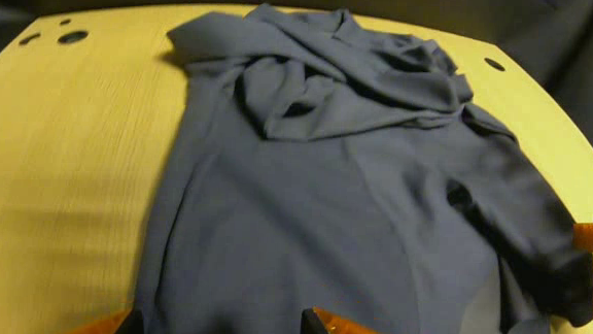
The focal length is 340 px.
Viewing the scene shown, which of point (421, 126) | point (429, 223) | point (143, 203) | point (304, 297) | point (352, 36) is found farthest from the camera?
point (352, 36)

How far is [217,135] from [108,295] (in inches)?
7.20

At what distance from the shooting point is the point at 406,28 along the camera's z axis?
63.9cm

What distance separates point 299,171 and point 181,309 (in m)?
0.158

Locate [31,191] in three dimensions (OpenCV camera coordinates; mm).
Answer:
(-226, 24, 216)

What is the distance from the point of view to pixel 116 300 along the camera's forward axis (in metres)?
0.178

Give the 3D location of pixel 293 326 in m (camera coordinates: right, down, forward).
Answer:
(0.003, 0.115, 0.189)

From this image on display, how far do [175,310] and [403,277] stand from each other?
0.162 metres

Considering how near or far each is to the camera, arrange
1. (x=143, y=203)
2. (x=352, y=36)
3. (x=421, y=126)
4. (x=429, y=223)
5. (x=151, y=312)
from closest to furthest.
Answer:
1. (x=151, y=312)
2. (x=143, y=203)
3. (x=429, y=223)
4. (x=421, y=126)
5. (x=352, y=36)

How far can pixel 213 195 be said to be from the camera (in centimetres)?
25.0

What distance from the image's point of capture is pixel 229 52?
12.77 inches

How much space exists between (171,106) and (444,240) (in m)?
0.301

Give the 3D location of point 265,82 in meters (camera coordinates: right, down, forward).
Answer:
(-0.029, -0.096, 0.321)

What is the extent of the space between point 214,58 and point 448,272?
32.5cm

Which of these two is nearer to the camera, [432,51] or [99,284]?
[99,284]

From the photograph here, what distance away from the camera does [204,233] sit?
224 millimetres

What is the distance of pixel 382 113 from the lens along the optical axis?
13.47 inches

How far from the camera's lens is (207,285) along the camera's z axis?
198mm

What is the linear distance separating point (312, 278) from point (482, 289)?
15.1 cm

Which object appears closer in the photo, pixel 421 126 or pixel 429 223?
pixel 429 223

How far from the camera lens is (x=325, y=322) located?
0.434 feet

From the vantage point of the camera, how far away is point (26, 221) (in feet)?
0.642

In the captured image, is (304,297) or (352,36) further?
(352,36)
